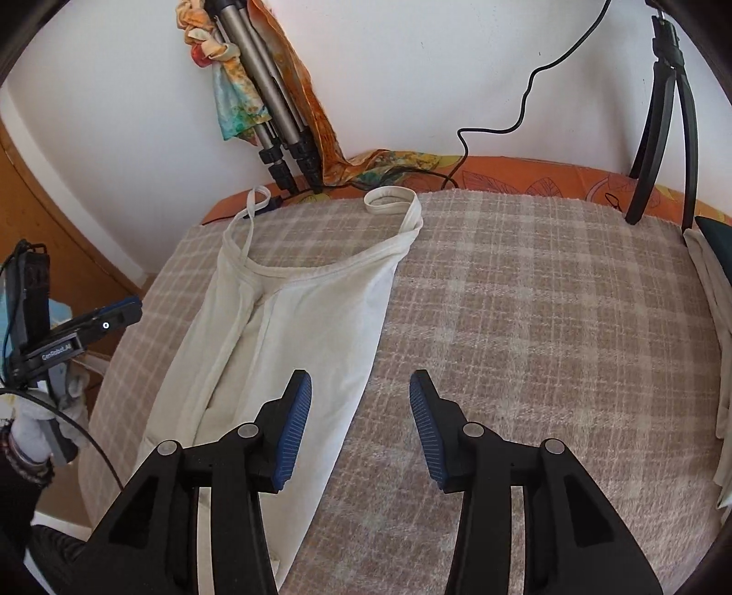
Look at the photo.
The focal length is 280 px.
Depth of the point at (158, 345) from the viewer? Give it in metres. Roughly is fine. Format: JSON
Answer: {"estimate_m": 0.28}
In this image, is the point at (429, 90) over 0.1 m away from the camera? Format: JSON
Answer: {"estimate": true}
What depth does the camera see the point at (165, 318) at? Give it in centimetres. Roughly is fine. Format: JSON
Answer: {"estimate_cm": 31}
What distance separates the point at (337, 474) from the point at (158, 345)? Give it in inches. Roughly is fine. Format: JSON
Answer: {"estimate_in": 11}
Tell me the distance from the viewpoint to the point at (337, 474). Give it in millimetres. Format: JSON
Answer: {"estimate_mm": 140}
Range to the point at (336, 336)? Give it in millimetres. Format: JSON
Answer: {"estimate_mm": 172}
